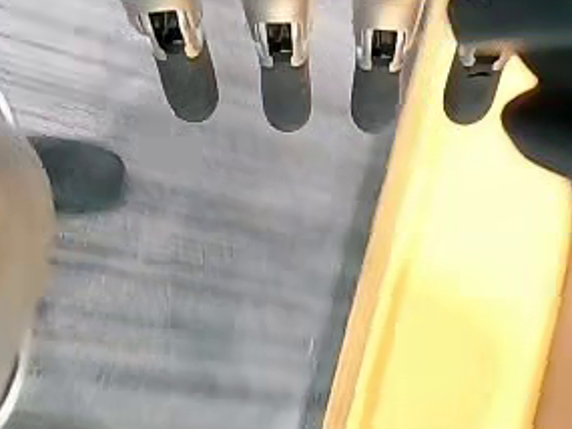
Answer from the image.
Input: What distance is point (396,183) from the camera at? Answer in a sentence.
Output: In this image, the depth of point (396,183) is roughly 46.7cm.
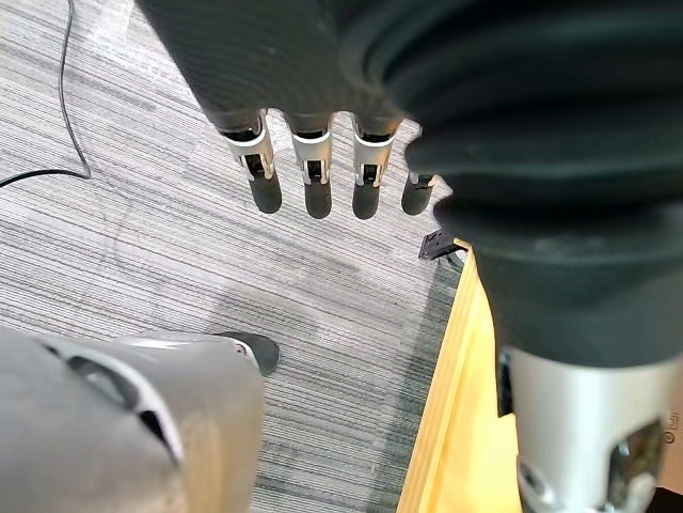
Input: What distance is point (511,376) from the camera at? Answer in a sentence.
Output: In this image, the depth of point (511,376) is roughly 7.0cm.
